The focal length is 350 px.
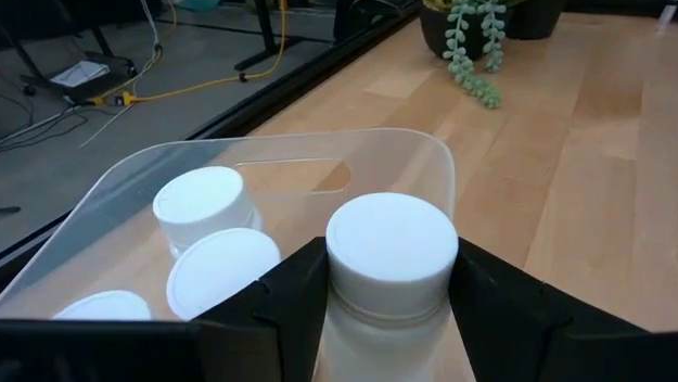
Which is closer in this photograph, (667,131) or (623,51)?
(667,131)

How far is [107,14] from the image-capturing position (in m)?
3.426

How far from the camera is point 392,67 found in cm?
40.3

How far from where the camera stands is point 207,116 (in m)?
2.176

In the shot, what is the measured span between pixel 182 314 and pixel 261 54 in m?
3.036

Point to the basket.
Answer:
(430, 156)

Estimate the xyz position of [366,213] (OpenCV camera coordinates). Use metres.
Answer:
(0.008, 0.007, 0.104)

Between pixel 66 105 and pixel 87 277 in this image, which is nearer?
pixel 87 277

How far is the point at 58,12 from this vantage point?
128.18 inches

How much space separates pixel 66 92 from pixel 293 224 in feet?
9.658

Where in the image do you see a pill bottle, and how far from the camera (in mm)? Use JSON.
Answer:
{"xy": [391, 254], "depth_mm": 91}

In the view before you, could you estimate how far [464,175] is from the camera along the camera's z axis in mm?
247

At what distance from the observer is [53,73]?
2.633 meters

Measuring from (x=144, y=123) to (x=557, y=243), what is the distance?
243.6 cm

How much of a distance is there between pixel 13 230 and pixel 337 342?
200.9cm

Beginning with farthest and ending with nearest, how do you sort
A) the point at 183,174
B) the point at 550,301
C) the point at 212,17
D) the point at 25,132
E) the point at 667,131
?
the point at 212,17
the point at 25,132
the point at 667,131
the point at 183,174
the point at 550,301

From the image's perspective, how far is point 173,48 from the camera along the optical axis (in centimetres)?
325.7

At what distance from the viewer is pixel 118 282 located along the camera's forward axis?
20.0 cm

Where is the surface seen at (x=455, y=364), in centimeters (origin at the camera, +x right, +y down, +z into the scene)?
(5.1, 7.6, 15.1)
